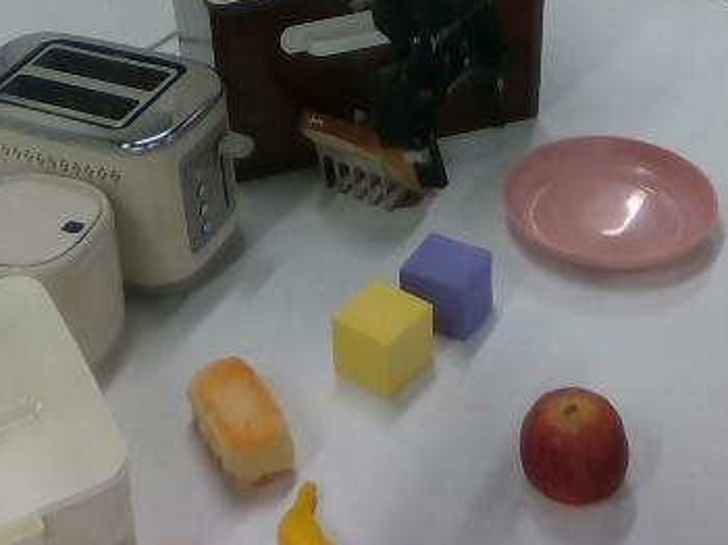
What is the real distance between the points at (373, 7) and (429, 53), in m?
0.051
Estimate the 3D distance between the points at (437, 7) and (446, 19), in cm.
1.1
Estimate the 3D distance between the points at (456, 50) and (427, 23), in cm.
5.4
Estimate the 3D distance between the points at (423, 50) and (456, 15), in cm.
3.4
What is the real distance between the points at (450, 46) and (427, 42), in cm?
2.8
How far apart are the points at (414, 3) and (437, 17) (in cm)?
1.9
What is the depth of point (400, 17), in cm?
87.3
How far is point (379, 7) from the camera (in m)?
0.881
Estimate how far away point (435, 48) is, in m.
0.894
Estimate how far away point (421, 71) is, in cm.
88.3
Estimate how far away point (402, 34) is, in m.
0.878
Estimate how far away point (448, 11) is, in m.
0.868
